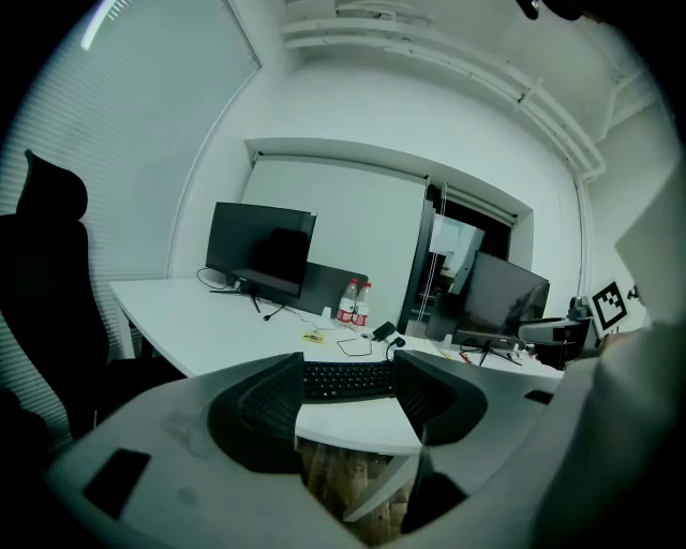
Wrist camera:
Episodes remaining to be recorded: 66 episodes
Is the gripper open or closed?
The gripper is open.
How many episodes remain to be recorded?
66 episodes
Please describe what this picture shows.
The picture shows a wide-angle view of an office with white desks, dark monitors, a black chair and two bottles with red caps, while a gripper in the foreground is positioned around a black keyboard.
If you measured straight from point column 375, row 414 to the keyboard at column 345, row 381 with a ruler, what would you get?
9.3 cm
